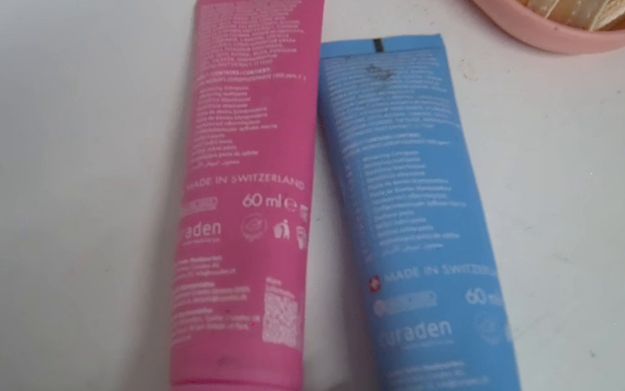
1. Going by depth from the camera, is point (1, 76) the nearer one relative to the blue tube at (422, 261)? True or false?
False.
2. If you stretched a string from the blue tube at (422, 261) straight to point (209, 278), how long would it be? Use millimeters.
49 mm.
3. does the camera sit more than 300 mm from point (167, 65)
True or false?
False.
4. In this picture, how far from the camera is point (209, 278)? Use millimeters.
93 mm.
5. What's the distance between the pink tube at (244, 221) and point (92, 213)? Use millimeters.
52 mm.
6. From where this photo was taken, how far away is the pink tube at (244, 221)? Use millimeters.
100 mm.
